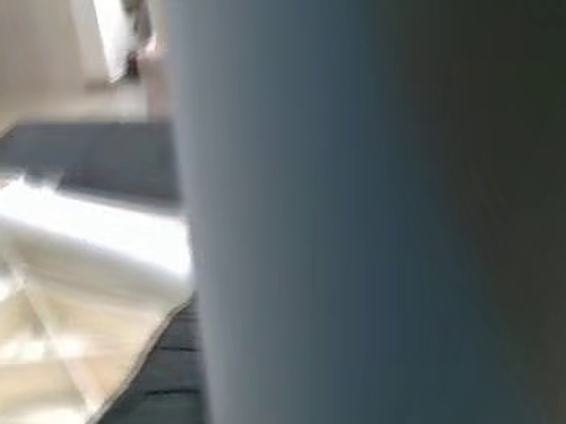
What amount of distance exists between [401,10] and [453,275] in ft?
0.064

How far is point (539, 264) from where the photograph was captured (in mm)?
46

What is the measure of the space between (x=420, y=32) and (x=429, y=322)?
2.2 cm

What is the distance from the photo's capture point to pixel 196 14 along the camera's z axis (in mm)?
52

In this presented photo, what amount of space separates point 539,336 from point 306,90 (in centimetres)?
2.6

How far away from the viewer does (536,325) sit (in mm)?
48

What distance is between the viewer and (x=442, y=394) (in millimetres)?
52

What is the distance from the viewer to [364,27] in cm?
4.3

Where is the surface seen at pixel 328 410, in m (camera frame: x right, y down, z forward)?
(0.004, 0.018, 0.056)

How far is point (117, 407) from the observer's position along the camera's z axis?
7.3 centimetres

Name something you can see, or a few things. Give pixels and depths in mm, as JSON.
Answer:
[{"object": "leg", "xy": [481, 238], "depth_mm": 46}]

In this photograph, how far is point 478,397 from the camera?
0.169 ft

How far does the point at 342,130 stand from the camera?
4.6 centimetres

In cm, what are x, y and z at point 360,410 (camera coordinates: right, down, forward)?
(0.7, 1.7, 5.4)
